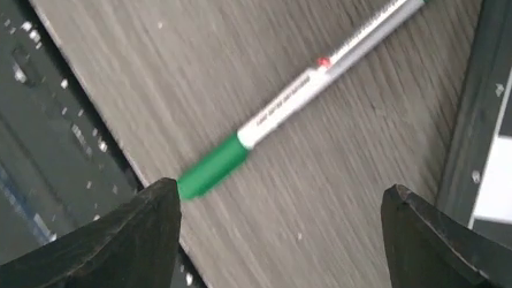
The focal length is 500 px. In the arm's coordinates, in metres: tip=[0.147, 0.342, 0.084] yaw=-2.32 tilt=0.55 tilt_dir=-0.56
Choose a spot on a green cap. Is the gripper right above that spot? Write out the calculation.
Green cap: at (229, 154)
Spot straight below the gripper: (301, 122)
Gap right in the picture ≈ -0.031 m
Gap up in the picture ≈ -0.014 m
Picture right, in the arm's axes = (cos(yaw), sin(yaw)) = (cos(-2.32), sin(-2.32)) = (-0.681, -0.732)
Picture up, in the arm's axes = (-sin(yaw), cos(yaw)) = (0.732, -0.681)
Move = gap right * picture right + gap up * picture up = -0.031 * (-0.681, -0.732) + (-0.014) * (0.732, -0.681) = (0.011, 0.032) m
New position = tip + move = (0.147, 0.342) + (0.011, 0.032) = (0.158, 0.374) m
Length of the move = sqrt(0.011^2 + 0.032^2) = 0.034 m
Lined up (within 0.02 m)? 0.034 >= 0.02, so no
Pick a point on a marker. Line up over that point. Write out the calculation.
Marker: at (199, 180)
Spot straight below the gripper: (301, 122)
Gap right in the picture ≈ -0.046 m
Gap up in the picture ≈ -0.027 m
Picture right, in the arm's axes = (cos(yaw), sin(yaw)) = (cos(-2.32), sin(-2.32)) = (-0.681, -0.732)
Picture up, in the arm's axes = (-sin(yaw), cos(yaw)) = (0.732, -0.681)
Move = gap right * picture right + gap up * picture up = -0.046 * (-0.681, -0.732) + (-0.027) * (0.732, -0.681) = (0.012, 0.052) m
New position = tip + move = (0.147, 0.342) + (0.012, 0.052) = (0.159, 0.394) m
Length of the move = sqrt(0.012^2 + 0.052^2) = 0.053 m
Lined up to begin with (within 0.02 m)? 0.053 >= 0.02, so no
